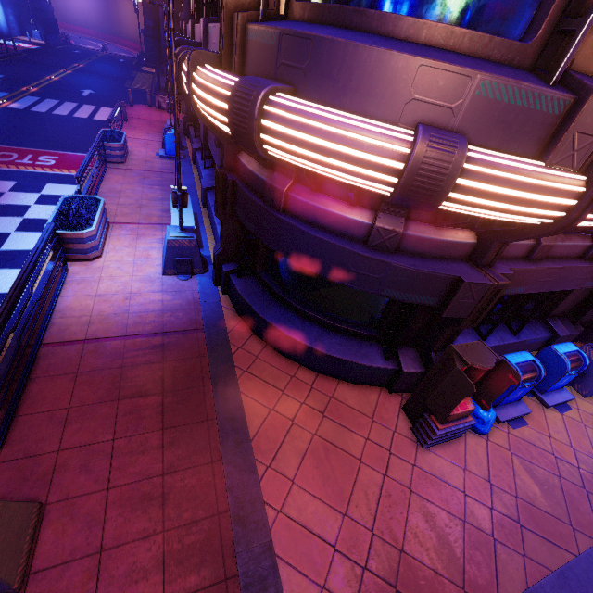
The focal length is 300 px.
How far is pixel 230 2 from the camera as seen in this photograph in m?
4.56

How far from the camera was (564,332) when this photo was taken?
815cm

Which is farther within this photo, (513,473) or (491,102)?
(513,473)

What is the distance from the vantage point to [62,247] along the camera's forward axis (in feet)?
23.2

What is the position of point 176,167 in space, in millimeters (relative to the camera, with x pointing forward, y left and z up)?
(6758, 2735, 2946)

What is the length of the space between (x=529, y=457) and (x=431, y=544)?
300 centimetres

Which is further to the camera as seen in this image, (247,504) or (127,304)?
(127,304)

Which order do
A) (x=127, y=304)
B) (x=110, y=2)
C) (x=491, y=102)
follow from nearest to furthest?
(x=491, y=102) → (x=127, y=304) → (x=110, y=2)

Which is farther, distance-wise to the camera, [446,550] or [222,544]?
[446,550]

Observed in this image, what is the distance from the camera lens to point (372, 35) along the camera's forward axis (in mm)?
3543

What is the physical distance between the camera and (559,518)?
5016mm

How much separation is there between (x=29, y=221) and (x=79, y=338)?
5.64m

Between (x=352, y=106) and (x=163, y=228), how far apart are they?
7.89 metres

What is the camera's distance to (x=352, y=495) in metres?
4.66

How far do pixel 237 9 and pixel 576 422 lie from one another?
34.7ft

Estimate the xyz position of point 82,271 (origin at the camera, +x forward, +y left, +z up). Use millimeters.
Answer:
(7367, 5330, 610)

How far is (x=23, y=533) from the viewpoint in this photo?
3.47 meters

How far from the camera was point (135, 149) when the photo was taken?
49.2 ft

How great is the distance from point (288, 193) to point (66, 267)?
597cm

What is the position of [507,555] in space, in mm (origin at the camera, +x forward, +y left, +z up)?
(4445, -3160, -3883)

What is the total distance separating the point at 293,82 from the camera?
12.9ft

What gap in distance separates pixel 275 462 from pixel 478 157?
16.6ft

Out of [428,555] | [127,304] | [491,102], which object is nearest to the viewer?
[491,102]
